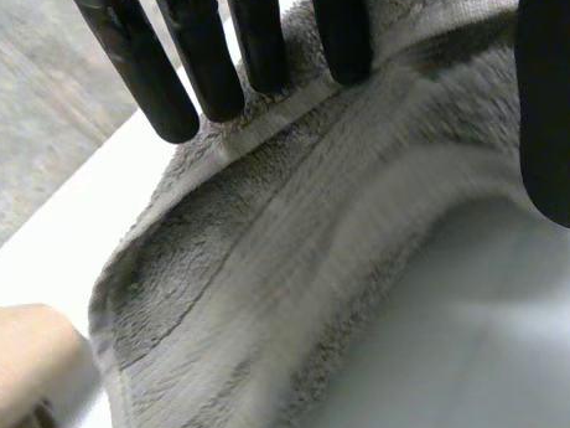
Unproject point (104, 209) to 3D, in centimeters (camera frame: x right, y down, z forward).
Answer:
(-17.1, -0.5, 48.1)

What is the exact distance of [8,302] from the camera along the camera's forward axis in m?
0.457

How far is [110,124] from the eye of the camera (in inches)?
23.46

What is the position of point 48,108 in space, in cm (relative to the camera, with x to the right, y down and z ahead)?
(-26.0, -11.7, 55.6)

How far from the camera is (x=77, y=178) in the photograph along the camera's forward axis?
0.565 meters

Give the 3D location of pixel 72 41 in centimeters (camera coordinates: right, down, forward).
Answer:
(-24.0, -19.6, 56.3)

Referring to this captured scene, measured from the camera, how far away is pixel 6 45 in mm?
527

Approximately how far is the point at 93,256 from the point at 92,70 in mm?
257

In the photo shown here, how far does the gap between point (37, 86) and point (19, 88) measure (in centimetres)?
1.8

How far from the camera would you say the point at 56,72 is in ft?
1.825

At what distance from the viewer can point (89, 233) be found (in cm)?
46.2

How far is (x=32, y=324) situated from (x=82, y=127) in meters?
0.422

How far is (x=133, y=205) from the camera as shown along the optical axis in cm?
45.5

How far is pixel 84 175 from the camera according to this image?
0.560 meters

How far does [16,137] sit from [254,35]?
0.492 m

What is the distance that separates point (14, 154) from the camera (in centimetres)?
54.2
